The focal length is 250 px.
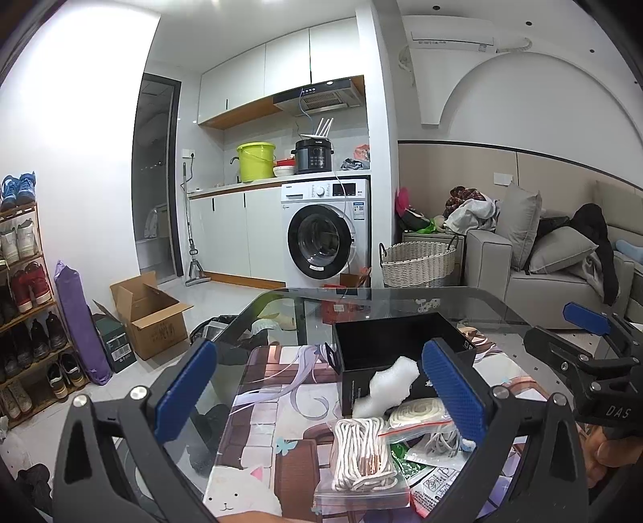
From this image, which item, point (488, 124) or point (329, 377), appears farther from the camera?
point (488, 124)

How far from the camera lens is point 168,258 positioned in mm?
2183

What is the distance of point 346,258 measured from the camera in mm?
1498

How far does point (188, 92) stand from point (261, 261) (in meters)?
2.07

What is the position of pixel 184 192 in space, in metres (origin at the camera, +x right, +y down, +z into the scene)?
(-1.366, -0.755, 2.139)

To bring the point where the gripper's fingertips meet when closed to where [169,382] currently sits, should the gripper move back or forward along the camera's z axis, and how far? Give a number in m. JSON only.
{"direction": "back", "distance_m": 0.063}

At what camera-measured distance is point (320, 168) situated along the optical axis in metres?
1.65

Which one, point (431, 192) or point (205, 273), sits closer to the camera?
point (431, 192)

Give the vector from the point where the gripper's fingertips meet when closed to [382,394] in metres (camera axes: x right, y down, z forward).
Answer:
(0.064, 0.095, 0.092)

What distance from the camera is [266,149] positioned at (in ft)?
6.01

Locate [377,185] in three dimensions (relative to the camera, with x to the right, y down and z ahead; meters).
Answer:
(0.358, -0.507, 1.438)

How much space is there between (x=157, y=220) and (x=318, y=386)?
2379mm

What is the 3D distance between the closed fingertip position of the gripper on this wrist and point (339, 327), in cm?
22.6

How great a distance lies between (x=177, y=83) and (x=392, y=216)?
8.309ft

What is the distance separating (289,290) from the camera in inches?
29.23

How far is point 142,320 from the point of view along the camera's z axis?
36.84 inches

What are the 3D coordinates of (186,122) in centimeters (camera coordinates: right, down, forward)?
(-139.7, -151.9, 197.6)

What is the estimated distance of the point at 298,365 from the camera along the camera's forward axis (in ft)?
1.22

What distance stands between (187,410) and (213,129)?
302.1cm

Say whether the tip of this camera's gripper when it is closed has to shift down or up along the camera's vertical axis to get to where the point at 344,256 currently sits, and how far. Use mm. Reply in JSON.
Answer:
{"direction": "up", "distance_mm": 105}

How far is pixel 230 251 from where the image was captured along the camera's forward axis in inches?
84.04

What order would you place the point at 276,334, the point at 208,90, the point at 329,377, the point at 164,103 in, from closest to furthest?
the point at 329,377 → the point at 276,334 → the point at 164,103 → the point at 208,90

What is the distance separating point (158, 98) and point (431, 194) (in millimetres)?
2746

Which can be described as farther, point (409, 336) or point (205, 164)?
point (205, 164)

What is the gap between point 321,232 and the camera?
65.68 inches

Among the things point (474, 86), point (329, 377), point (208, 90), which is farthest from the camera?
point (208, 90)

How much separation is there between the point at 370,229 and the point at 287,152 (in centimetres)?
127.7
